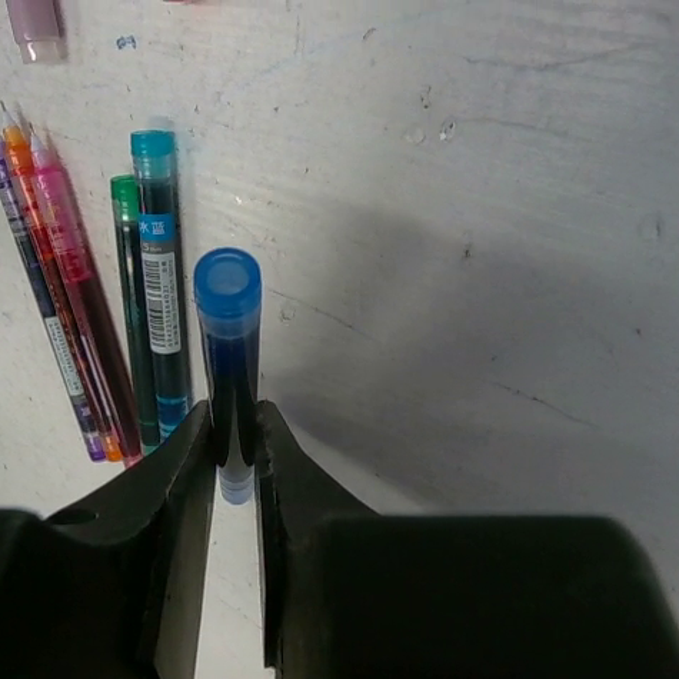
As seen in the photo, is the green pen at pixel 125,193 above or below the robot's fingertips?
In the photo, the green pen at pixel 125,193 is above the robot's fingertips.
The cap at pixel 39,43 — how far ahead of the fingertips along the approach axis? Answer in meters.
Roughly 0.071m.
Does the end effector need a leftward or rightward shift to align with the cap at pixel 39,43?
I'd say left.
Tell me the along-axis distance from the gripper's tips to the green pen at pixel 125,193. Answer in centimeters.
I'd say 4.3cm.
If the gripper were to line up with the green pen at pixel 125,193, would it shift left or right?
Hmm, left.
